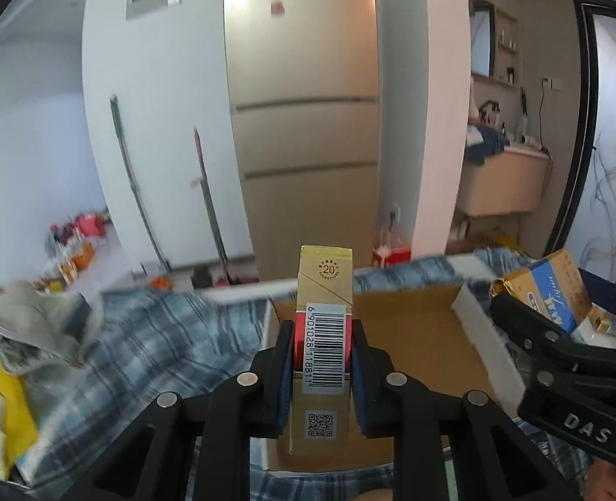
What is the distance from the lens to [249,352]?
0.286 metres

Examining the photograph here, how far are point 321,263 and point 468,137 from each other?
132.5cm

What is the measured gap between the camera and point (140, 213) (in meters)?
1.380

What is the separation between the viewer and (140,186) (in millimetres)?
1305

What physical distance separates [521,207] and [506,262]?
141.9 cm

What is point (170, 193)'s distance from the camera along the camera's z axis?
1370 mm

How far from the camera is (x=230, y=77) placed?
715 mm

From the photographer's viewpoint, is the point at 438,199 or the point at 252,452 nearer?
the point at 252,452

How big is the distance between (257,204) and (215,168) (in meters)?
0.561

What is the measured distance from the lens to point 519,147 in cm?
111.9

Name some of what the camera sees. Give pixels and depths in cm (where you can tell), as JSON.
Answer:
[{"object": "blue plaid cloth", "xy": [168, 339], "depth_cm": 28.0}, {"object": "tan fridge", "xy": [304, 116], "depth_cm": 82.9}, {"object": "grey crumpled bag", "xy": [37, 322]}, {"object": "open brown cardboard box", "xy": [413, 335], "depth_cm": 28.7}]

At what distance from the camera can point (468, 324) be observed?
27.5 cm

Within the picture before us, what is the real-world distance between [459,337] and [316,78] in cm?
84.7

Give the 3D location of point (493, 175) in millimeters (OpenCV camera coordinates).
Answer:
(961, -401, 1122)

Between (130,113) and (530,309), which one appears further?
(130,113)

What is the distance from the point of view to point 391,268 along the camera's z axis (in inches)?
15.87

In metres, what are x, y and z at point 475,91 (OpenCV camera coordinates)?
(1.054, -1.038, 1.251)

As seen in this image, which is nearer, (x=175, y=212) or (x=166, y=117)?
(x=166, y=117)
